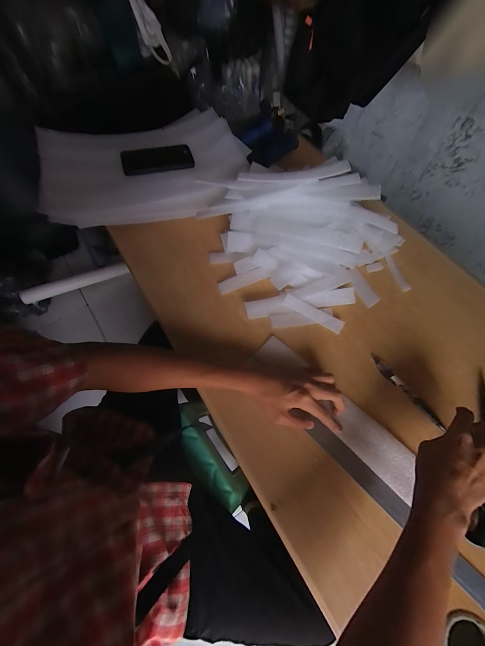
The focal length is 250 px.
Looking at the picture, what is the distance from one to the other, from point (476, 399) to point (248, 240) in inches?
18.63

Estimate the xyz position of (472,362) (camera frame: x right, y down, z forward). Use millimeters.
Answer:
(393, 68, 422)

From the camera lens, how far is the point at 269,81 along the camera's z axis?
110.4 cm

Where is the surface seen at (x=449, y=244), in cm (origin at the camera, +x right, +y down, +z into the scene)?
(86.9, -33.0, 103.6)

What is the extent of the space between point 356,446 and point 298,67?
4.100ft

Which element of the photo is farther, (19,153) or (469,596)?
(19,153)

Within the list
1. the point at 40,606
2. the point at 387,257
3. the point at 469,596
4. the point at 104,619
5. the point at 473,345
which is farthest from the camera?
the point at 387,257

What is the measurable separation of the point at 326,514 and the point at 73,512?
0.991 feet

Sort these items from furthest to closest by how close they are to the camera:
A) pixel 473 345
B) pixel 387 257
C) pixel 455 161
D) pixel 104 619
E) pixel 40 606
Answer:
pixel 455 161
pixel 387 257
pixel 473 345
pixel 104 619
pixel 40 606

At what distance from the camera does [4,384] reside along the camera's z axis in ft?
0.74

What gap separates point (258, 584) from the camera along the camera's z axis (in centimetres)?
44.3

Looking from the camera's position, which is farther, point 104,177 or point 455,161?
point 455,161

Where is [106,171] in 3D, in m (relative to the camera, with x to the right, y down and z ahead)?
(-0.285, -0.318, 0.517)

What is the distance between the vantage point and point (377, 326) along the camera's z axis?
45.1 cm

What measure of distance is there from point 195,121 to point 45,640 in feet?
2.77

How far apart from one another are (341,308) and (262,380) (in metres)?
0.21

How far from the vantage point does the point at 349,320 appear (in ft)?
1.48

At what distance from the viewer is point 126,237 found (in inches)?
19.16

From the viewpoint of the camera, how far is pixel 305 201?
17.72 inches

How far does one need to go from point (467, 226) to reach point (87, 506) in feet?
4.49

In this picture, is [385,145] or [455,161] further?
[385,145]

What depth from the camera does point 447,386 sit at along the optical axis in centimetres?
41.3

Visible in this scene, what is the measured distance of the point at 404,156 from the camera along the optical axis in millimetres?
1003
